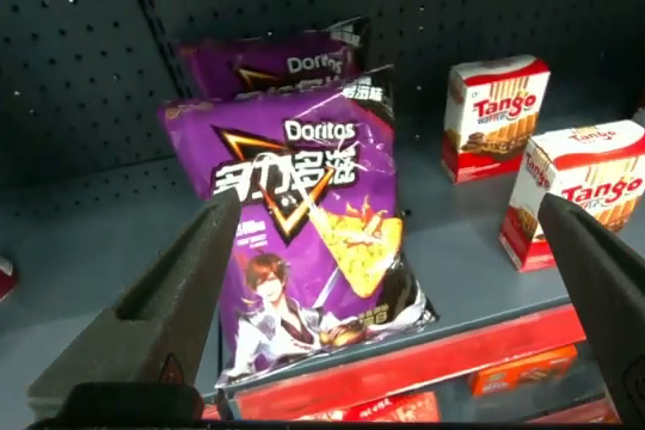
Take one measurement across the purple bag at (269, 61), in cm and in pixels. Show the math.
Real size ≈ 18.1 cm
Opposite edges: (191, 73), (365, 47)
Apparent size = sqrt((365 - 191)^2 + (73 - 47)^2) = 176 px
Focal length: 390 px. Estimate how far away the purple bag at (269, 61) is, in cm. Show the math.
Depth = focal length * real size / apparent size = 390 * 18.1 / 176 = 40.1 cm
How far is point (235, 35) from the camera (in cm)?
41.5
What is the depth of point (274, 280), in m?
0.310
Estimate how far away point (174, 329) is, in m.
0.078
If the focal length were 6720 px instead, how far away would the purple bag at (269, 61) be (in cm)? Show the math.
Depth = focal length * real size / apparent size = 6720 * 18.1 / 176 = 691.1 cm
